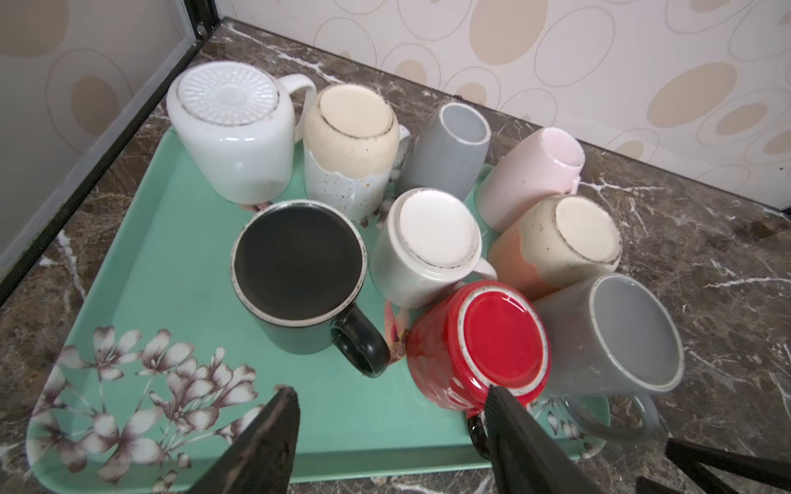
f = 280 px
pointing at the upright black mug near [300, 264]: required horizontal and vertical move
Report lengths in centimetres.
left 5.5, then up 0.3

Is the separation between the bottom-up red mug near [505, 338] and the tool tip below 7 centimetres?
no

After a 5 centimetres push forward along its pointing axis, is the end effector still shy of the upright black mug near [300, 264]?
yes

